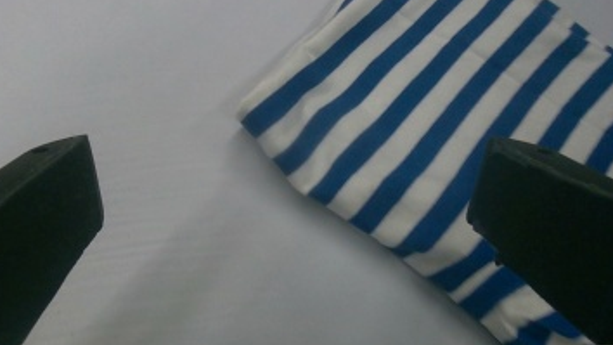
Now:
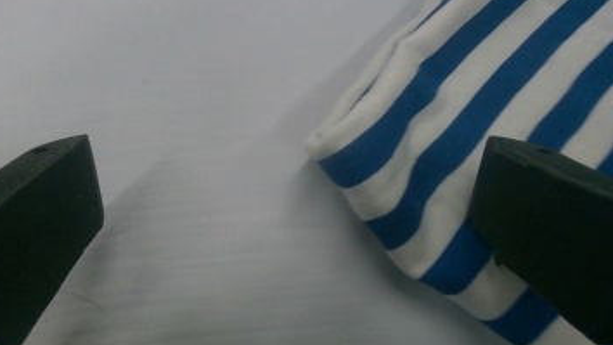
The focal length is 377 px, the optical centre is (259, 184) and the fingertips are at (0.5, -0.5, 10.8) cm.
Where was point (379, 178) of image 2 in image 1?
[276, 127]
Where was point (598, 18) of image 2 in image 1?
[438, 30]
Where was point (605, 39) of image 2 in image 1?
[441, 43]
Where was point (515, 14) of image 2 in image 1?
[384, 26]
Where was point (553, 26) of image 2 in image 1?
[410, 35]
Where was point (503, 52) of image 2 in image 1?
[374, 52]
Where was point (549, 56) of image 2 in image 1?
[405, 55]
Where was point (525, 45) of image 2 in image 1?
[390, 47]
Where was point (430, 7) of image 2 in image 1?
[325, 22]
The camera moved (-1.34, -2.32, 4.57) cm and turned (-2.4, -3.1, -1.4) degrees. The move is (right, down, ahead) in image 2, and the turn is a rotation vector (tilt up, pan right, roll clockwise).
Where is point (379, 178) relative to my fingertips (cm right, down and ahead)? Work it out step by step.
In image 1: (276, 127)
Lens distortion: small
Without the rotation = (276, 127) rotated by (2.4, 3.1, 1.4) degrees = (298, 111)
Shift in x = 298 − 379 = -81 px
Pixels from centre = 298 − 259 = 39 px
Depth = (focal length × move right − pixels from centre × move ahead) ÷ shift = (377 × (-1.34) − 39 × 4.57) ÷ (-81) = (-505.18 − 178.23) ÷ (-81) = -683.41 ÷ (-81) = 8.4 cm
Right of the camera = (x − centre x) × depth ÷ focal length = (379 − 259) × 8.4 ÷ 377 = 2.7 cm
Down from the camera = (y − centre y) × depth ÷ focal length = (178 − 184) × 8.4 ÷ 377 = -0.1 cm
From the fingertips = (right, down, depth) − fingertips = (2.7, -0.1, 8.4) − (0.5, -0.5, 10.8) = (2.2, 0.4, -2.4) cm
Is that point where the fingertips would close? maybe
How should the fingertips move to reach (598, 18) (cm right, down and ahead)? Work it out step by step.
In image 1: (438, 30)
Lens distortion: small
Without the rotation = (438, 30) rotated by (2.4, 3.1, 1.4) degrees = (471, 11)
Shift in x = 471 − 598 = -127 px
Pixels from centre = 471 − 259 = 212 px
Depth = (focal length × move right − pixels from centre × move ahead) ÷ shift = (377 × (-1.34) − 212 × 4.57) ÷ (-127) = (-505.18 − 968.84) ÷ (-127) = -1474.02 ÷ (-127) = 11.6 cm
Right of the camera = (x − centre x) × depth ÷ focal length = (598 − 259) × 11.6 ÷ 377 = 10.4 cm
Down from the camera = (y − centre y) × depth ÷ focal length = (18 − 184) × 11.6 ÷ 377 = -5.1 cm
From the fingertips = (right, down, depth) − fingertips = (10.4, -5.1, 11.6) − (0.5, -0.5, 10.8) = (9.9, -4.6, 0.8) cm
Is that point where the fingertips would close? no
